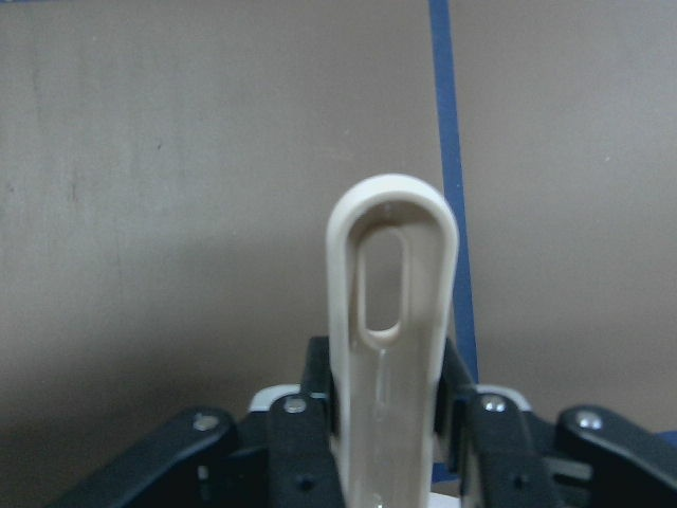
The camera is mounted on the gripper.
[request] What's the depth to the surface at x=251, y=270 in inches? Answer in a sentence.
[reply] The surface at x=251, y=270 sits about 8.9 inches away.
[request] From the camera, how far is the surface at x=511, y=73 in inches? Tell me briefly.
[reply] About 9.5 inches.
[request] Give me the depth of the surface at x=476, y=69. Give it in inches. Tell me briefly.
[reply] Around 9.5 inches.
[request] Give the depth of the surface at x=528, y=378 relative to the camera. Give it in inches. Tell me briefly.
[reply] About 9.3 inches from the camera.
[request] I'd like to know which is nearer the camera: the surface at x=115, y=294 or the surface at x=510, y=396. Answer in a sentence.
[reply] It looks like the surface at x=510, y=396 is nearer.
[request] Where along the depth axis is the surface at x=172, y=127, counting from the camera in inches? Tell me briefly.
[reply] 9.0 inches or so.
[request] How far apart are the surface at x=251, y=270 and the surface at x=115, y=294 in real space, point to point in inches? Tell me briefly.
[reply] Around 2.4 inches.
